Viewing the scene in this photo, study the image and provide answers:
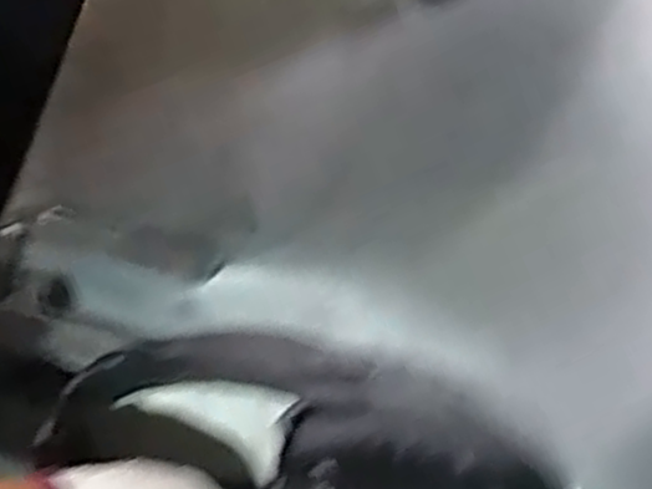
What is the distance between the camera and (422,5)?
25.43 inches

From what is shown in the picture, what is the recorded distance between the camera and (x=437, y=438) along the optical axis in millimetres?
515

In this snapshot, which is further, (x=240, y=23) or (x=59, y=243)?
(x=240, y=23)

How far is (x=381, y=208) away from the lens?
2.123 feet

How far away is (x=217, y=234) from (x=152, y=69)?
160mm

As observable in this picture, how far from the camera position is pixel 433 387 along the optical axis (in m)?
0.56

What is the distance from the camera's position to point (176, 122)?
0.69 metres

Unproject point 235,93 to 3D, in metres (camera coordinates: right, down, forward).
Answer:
(-0.063, -0.105, 0.682)

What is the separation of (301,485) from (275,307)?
0.602 feet

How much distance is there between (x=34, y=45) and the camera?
0.64 meters

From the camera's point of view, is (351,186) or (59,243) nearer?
(59,243)

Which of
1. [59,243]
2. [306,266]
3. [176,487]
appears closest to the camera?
[176,487]

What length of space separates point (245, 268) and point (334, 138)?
10.8cm

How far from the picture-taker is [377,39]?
65.4cm

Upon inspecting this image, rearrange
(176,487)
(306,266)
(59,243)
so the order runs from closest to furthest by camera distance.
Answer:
1. (176,487)
2. (59,243)
3. (306,266)

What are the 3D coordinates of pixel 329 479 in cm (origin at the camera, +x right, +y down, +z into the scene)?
(0.2, 11.6, 46.8)

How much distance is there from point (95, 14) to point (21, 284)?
21.0 cm

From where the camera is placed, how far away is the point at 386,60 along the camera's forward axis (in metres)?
0.65

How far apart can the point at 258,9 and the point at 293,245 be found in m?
0.17

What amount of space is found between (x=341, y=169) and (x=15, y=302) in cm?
22.8

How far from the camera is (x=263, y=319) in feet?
2.04

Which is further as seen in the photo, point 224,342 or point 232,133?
point 232,133

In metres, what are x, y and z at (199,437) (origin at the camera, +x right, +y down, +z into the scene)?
(-0.072, 0.110, 0.544)
